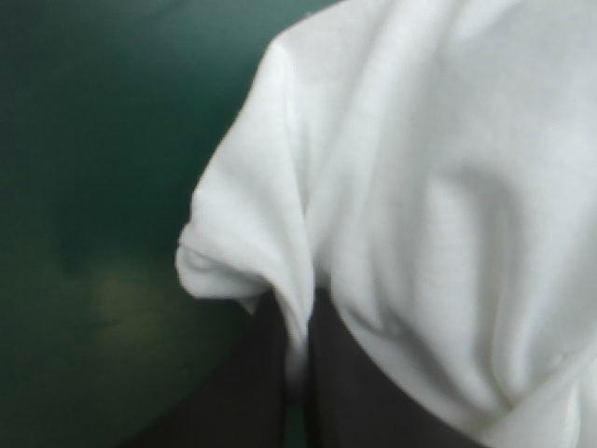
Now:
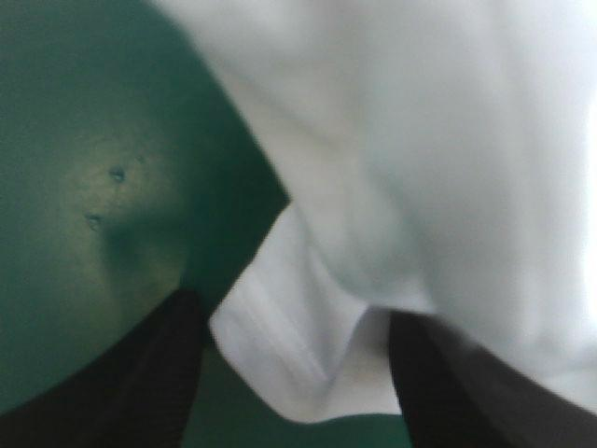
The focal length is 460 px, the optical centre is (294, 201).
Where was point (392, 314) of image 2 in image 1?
on the gripper
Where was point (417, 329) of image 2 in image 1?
on the gripper
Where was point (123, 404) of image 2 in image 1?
on the gripper
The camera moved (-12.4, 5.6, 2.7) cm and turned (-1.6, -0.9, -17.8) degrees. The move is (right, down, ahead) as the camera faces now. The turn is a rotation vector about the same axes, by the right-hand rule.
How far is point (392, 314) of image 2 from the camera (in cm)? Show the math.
In image 1: it moves with the camera, so can't triangulate
Depth by eye ≈ 11.4 cm
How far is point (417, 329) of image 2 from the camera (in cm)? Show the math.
In image 1: it moves with the camera, so can't triangulate
Depth by eye ≈ 9.7 cm
